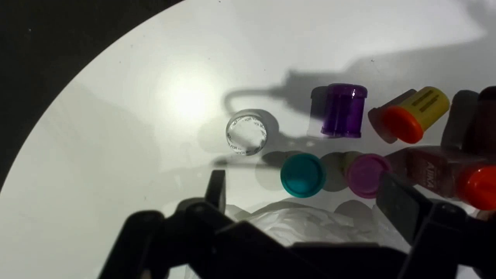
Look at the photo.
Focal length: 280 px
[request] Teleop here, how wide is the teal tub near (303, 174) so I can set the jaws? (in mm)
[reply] Around 49 mm, I'd say.
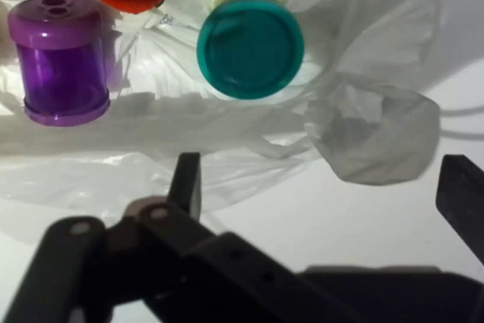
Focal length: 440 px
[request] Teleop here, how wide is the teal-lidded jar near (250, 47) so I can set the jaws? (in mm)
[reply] Around 50 mm, I'd say.
